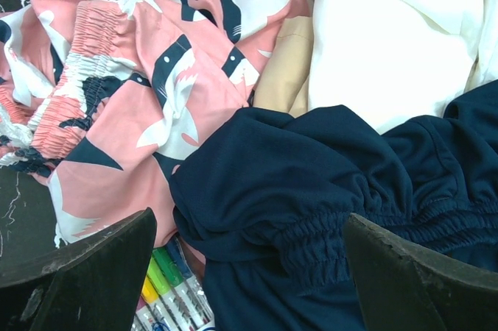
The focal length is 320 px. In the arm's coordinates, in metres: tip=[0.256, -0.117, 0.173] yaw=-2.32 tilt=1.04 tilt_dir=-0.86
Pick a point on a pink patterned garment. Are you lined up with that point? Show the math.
Pink patterned garment: pixel (104, 82)
Going straight down, the gripper lands at: (230, 220)
Gap right in the picture ≈ -0.094 m
Gap up in the picture ≈ 0.105 m
Picture right, in the arm's axes = (cos(yaw), sin(yaw)) = (cos(-2.32), sin(-2.32)) = (-0.681, -0.732)
Picture up, in the arm's axes = (-sin(yaw), cos(yaw)) = (0.732, -0.681)
Move = gap right × picture right + gap up × picture up = -0.094 × (-0.681, -0.732) + 0.105 × (0.732, -0.681) = (0.141, -0.003) m
New position = tip + move = (0.256, -0.117) + (0.141, -0.003) = (0.397, -0.120) m
Length of the move = √(0.141² + (-0.003)²) = 0.141 m
Lined up (within 0.02 m)? 0.141 ≥ 0.02, so no
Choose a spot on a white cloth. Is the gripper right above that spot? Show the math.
White cloth: pixel (406, 51)
Going straight down, the gripper lands at: (230, 220)
Gap right in the picture ≈ 0.162 m
Gap up in the picture ≈ 0.155 m
Picture right, in the arm's axes = (cos(yaw), sin(yaw)) = (cos(-2.32), sin(-2.32)) = (-0.681, -0.732)
Picture up, in the arm's axes = (-sin(yaw), cos(yaw)) = (0.732, -0.681)
Move = gap right × picture right + gap up × picture up = 0.162 × (-0.681, -0.732) + 0.155 × (0.732, -0.681) = (0.003, -0.224) m
New position = tip + move = (0.256, -0.117) + (0.003, -0.224) = (0.259, -0.341) m
Length of the move = √(0.003² + (-0.224)²) = 0.224 m
Lined up (within 0.02 m)? 0.224 ≥ 0.02, so no
